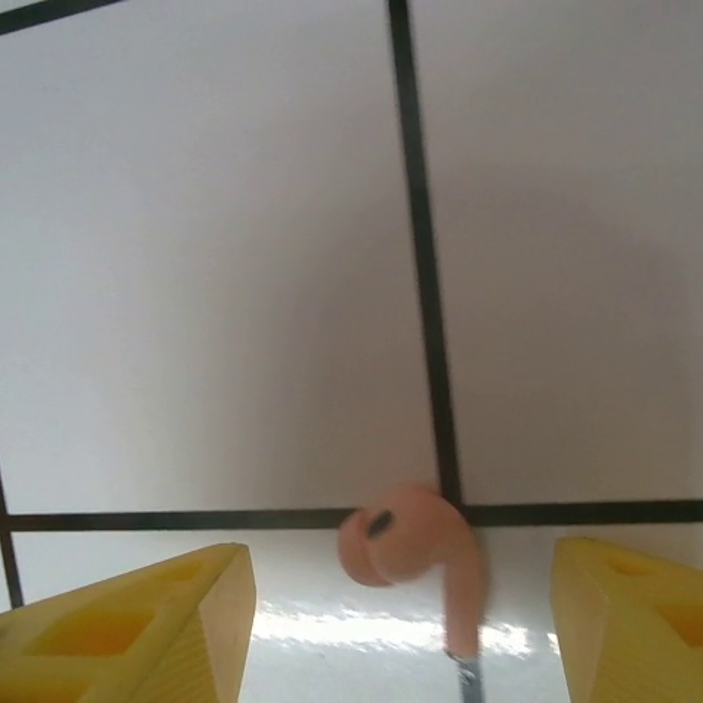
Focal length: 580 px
> The glossy white tile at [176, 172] is fixed in place; which horizontal direction should the earbud be shifted to reach it?
left
> On screen, is the glossy white tile positioned down or up compared with the earbud?
up
